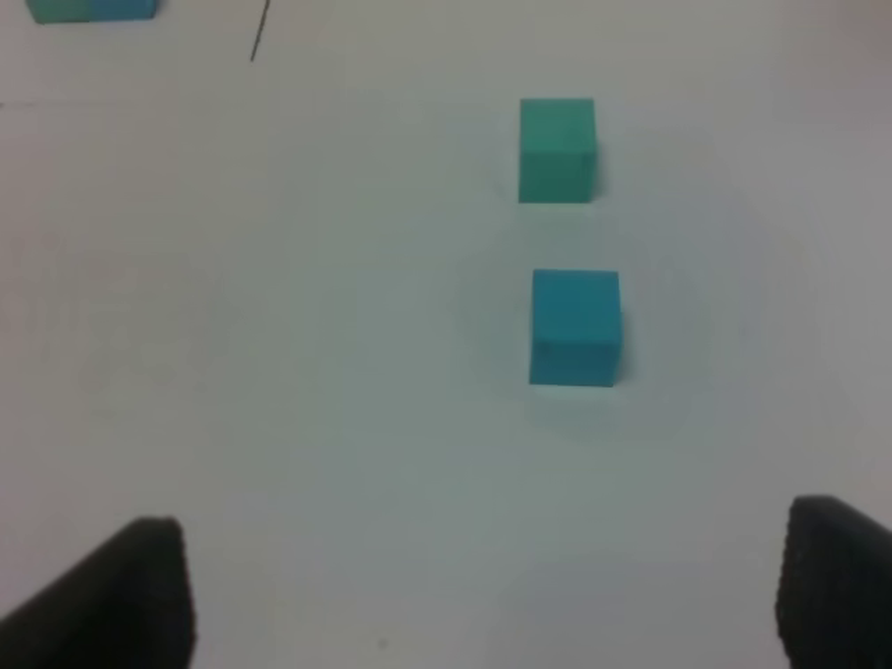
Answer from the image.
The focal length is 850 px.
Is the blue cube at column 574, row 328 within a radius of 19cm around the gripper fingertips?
Nope
